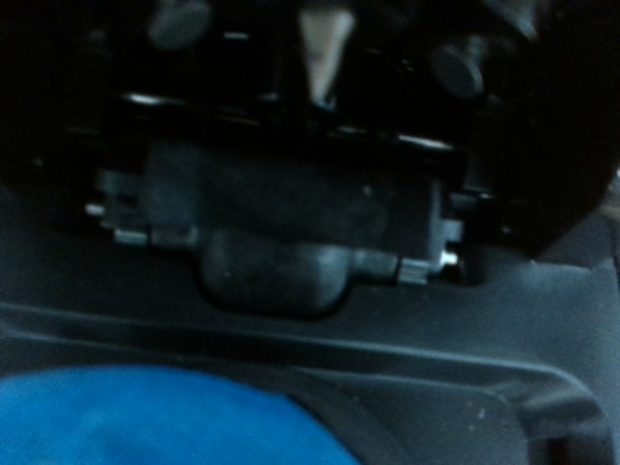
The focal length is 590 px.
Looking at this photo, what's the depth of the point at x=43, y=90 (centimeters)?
10
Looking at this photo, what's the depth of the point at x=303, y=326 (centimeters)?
9
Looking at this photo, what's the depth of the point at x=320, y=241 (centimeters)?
6
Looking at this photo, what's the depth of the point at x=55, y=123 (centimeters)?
10
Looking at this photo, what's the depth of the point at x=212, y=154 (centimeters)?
6
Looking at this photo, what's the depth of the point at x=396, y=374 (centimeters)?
9
